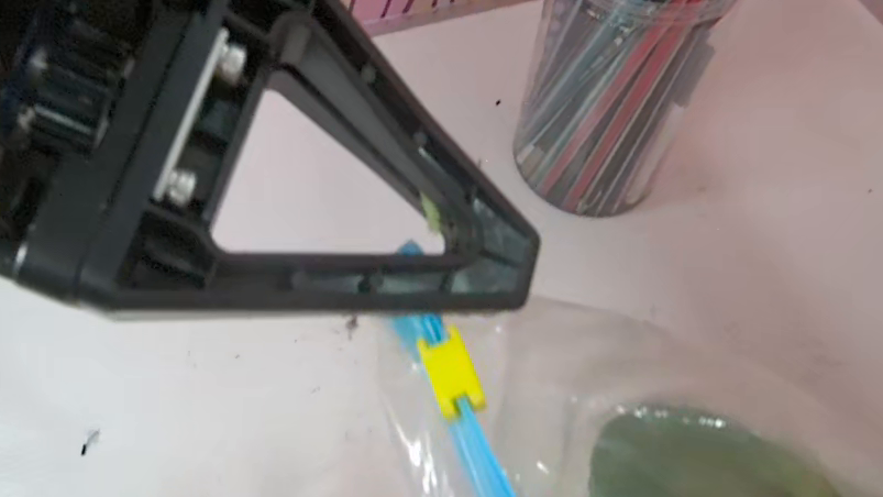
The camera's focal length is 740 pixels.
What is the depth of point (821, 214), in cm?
42.2
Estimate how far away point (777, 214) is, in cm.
42.4
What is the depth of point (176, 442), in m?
0.36
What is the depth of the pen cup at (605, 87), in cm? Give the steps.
True span ≈ 7.8 cm
Endpoints: (531, 70), (684, 105)
Span in pixels = √((684 − 531)² + (105 − 70)²) = 157 px
Distance = focal length × true span ÷ span in pixels = 740 × 7.8 ÷ 157 = 36.8 cm
